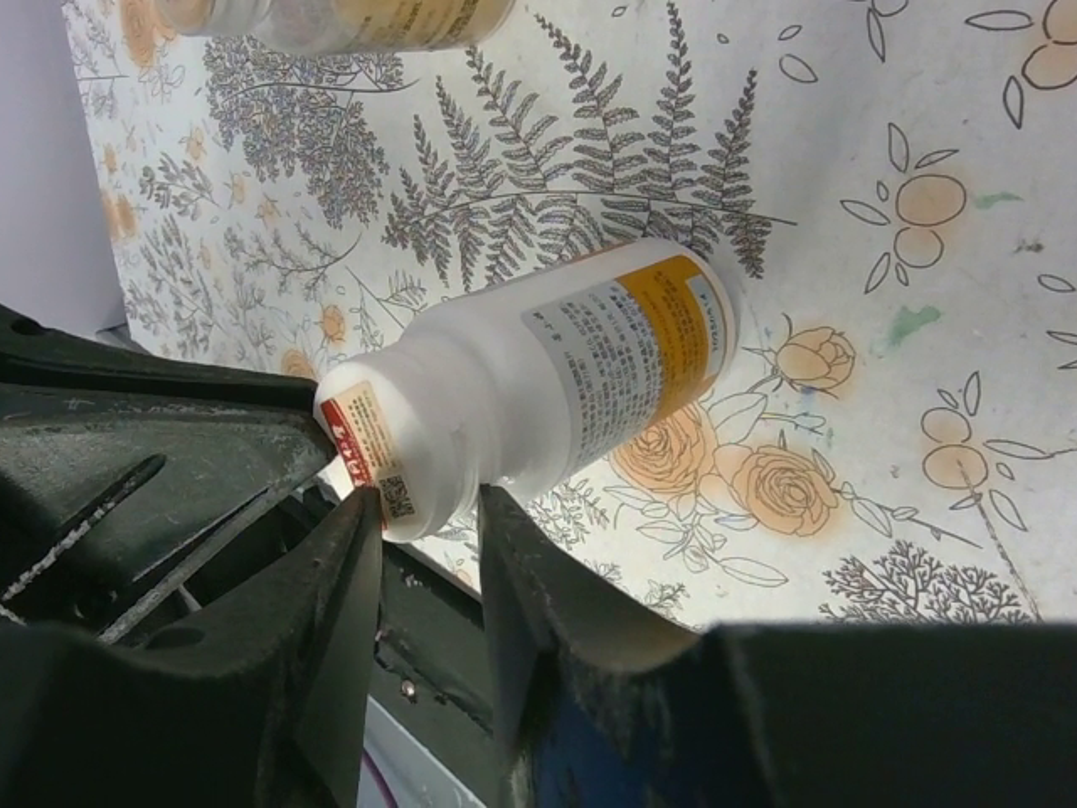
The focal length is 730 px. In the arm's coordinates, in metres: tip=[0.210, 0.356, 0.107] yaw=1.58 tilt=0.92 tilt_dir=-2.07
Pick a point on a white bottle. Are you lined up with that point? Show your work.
White bottle: at (532, 371)
Where the gripper would land if lowered straight down: (428, 501)
Error right in the picture ≈ 0.003 m
Error up in the picture ≈ 0.023 m
Picture right, in the arm's axes = (cos(yaw), sin(yaw)) = (cos(1.58), sin(1.58)) = (-0.009, 1.000)
Picture up, in the arm's axes = (-sin(yaw), cos(yaw)) = (-1.000, -0.009)
Move = error right × picture right + error up × picture up = 0.003 × (-0.009, 1.000) + 0.023 × (-1.000, -0.009) = (-0.023, 0.003) m
Goal = tip + move = (0.210, 0.356) + (-0.023, 0.003) = (0.187, 0.359) m
Length of the move = √((-0.023)² + 0.003²) = 0.023 m
Lined up (within 0.02 m)? 0.023 ≥ 0.02, so no
